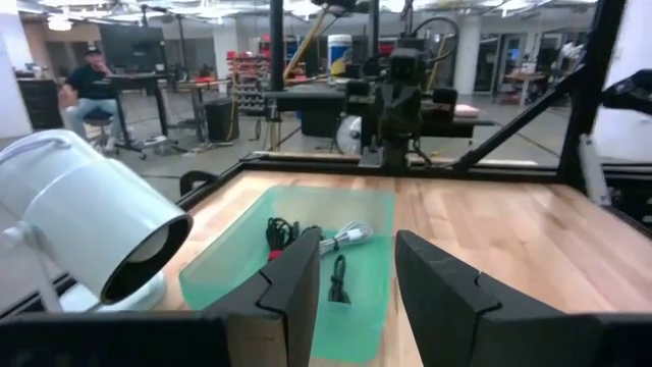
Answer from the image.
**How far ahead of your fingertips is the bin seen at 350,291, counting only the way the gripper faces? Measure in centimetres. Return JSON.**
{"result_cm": 16.5}

